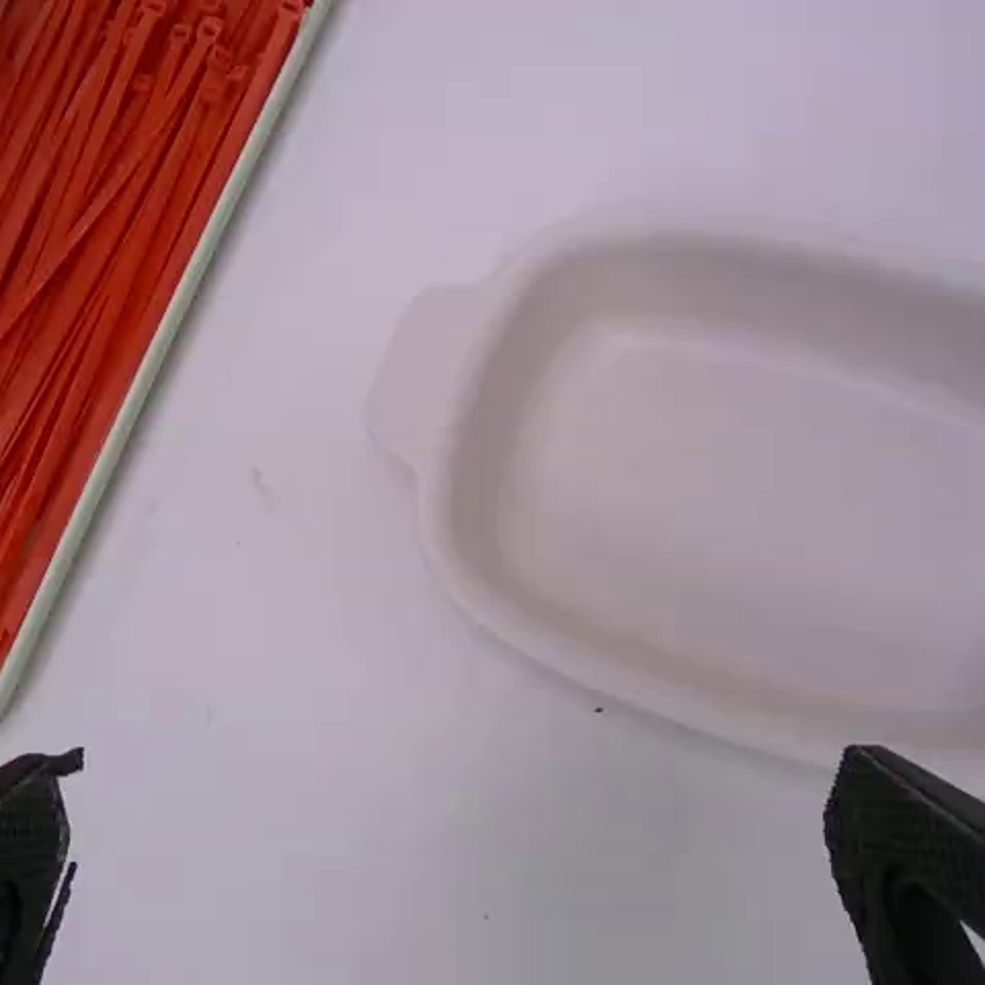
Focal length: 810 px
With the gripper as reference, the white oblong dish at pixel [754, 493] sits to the right.
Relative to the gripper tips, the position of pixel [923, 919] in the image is lower.
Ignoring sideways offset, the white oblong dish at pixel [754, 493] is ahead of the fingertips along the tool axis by 0.162 m.
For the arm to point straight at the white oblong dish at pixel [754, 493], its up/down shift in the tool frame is 0.037 m down.
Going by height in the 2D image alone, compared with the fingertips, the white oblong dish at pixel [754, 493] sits higher.
